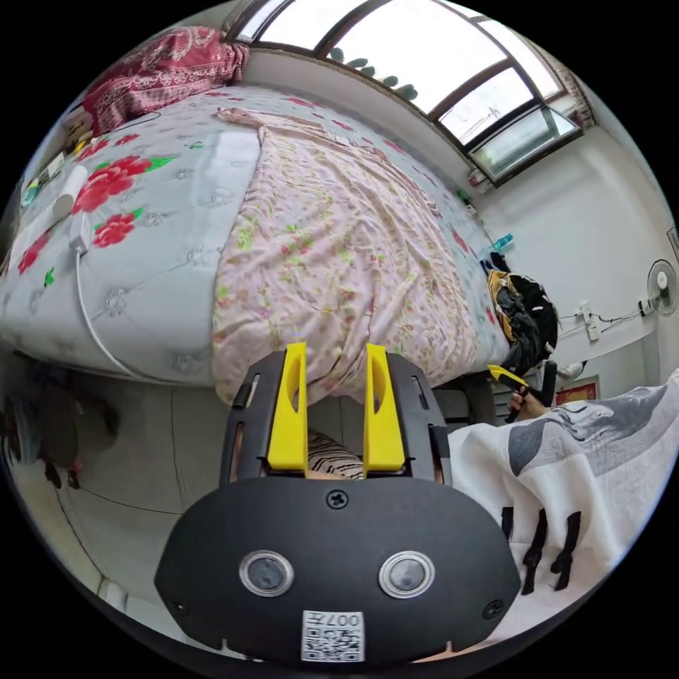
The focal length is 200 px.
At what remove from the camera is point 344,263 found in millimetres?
293

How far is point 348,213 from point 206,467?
101.4 centimetres

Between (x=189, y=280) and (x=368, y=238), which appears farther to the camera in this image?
(x=368, y=238)

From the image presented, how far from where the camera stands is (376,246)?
35.4 centimetres

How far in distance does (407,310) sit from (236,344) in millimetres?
278

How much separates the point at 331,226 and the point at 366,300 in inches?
5.86

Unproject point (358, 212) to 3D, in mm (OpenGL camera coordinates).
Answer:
(33, 274, -356)

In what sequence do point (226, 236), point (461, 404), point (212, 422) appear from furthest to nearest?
point (461, 404) > point (212, 422) > point (226, 236)

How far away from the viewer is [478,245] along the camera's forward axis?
42.49 inches

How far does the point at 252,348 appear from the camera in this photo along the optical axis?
0.642 ft

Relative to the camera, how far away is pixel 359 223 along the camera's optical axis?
1.129 feet

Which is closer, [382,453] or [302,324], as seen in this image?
[382,453]

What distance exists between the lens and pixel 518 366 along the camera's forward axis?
679mm

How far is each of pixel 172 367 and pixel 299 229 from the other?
25.7 cm

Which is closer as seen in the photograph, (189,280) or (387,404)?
(387,404)

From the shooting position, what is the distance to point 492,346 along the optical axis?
0.58 meters

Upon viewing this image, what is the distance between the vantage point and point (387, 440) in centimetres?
6.8

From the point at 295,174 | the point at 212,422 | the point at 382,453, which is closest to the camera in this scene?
the point at 382,453

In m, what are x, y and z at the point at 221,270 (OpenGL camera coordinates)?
(-0.137, 0.085, -0.191)

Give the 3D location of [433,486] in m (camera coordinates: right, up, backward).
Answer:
(0.028, -0.043, -0.048)

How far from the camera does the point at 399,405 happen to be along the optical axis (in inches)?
3.20

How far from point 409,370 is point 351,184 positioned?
506mm

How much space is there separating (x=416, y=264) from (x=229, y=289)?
1.274 feet
